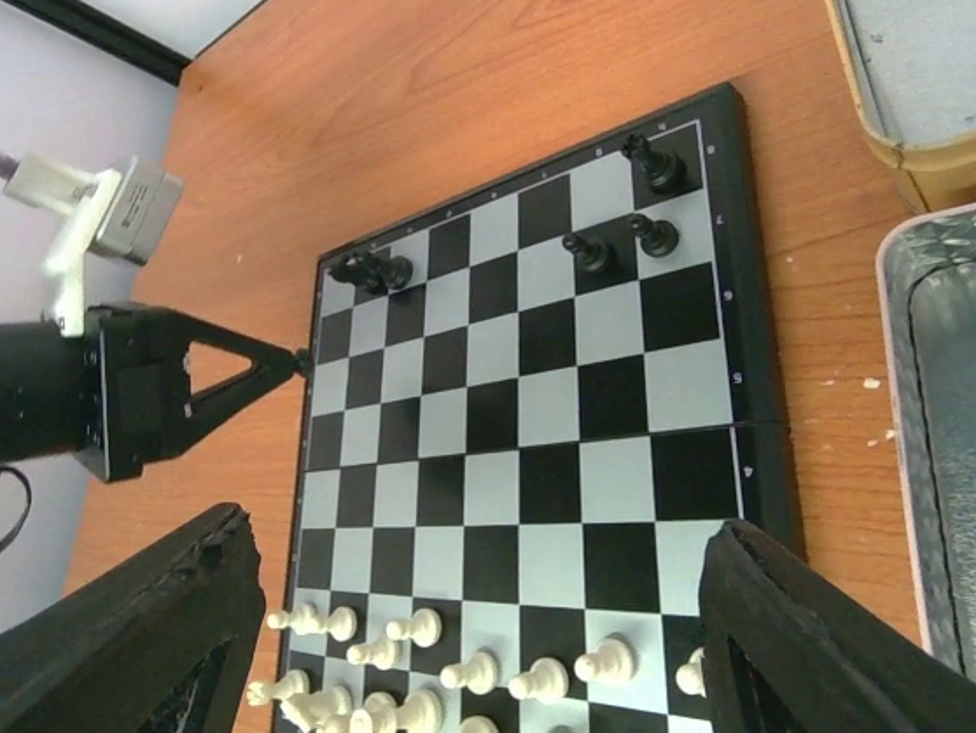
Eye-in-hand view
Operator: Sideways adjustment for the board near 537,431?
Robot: 2.3 centimetres right
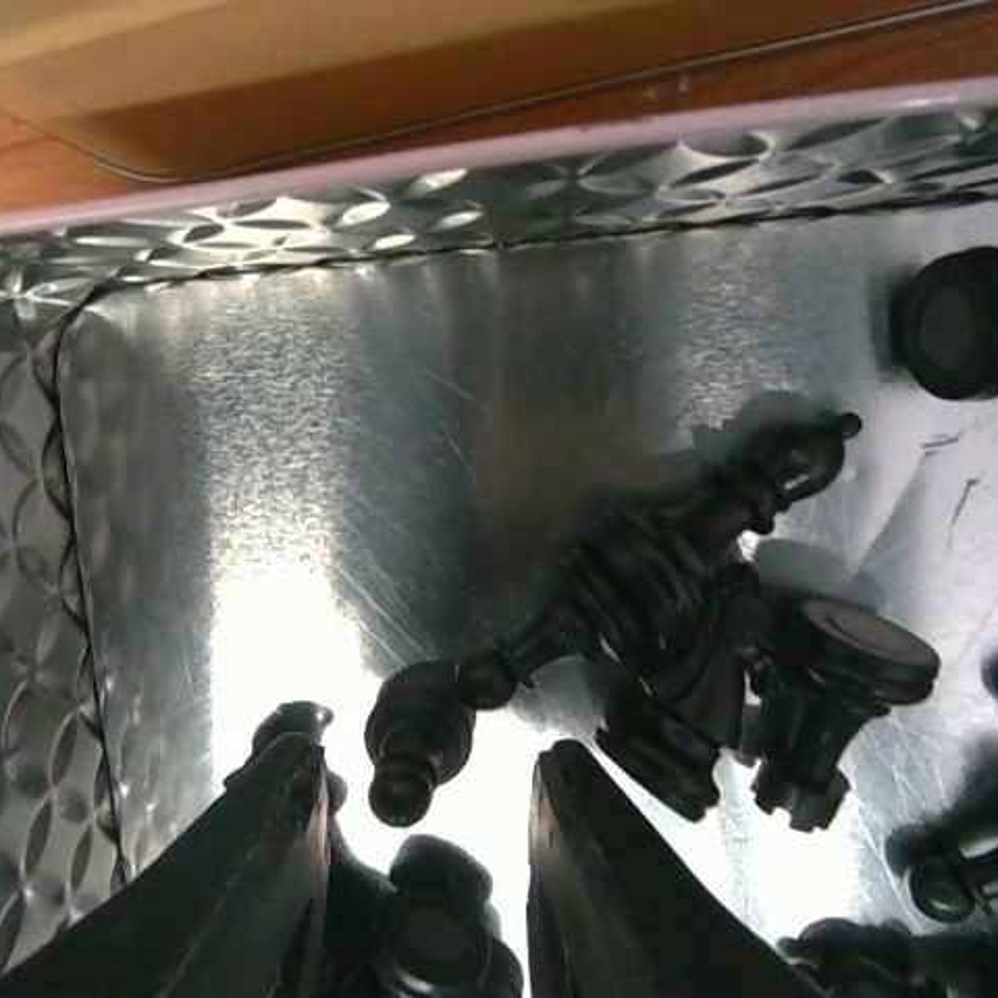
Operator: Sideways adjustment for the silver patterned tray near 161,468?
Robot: 4.2 centimetres left
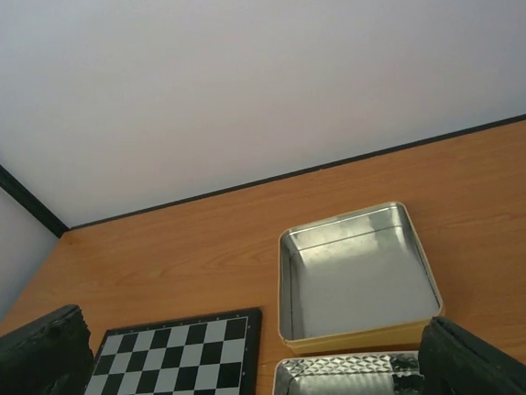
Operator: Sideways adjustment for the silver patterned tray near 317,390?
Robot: 6.9 centimetres right
